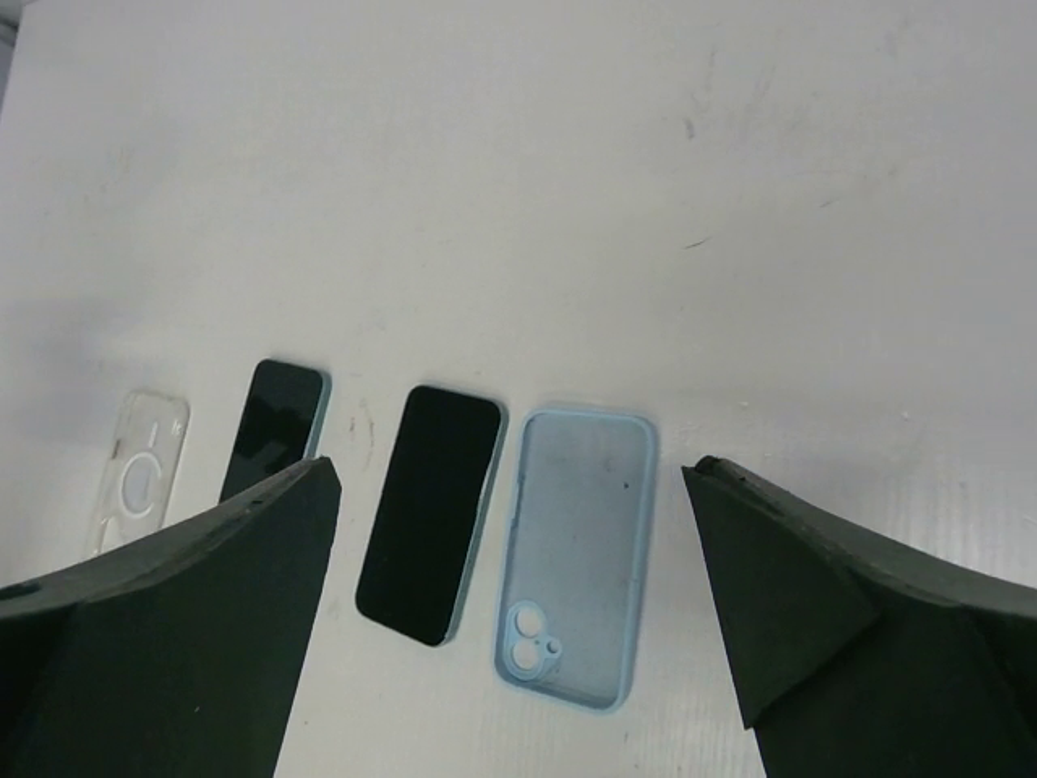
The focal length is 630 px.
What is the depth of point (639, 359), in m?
0.340
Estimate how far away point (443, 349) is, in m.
0.399
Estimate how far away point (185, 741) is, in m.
0.081
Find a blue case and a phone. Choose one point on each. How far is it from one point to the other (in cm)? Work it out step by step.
Blue case: at (585, 490), depth ≈ 33.6 cm
Phone: at (423, 543), depth ≈ 37.2 cm
Offset in the image plane ≈ 9.9 cm
Depth offset = 37.2 - 33.6 = 3.6 cm
Distance = √(offset in the image plane² + depth offset²) = √(9.9² + 3.6²) = 10.5 cm
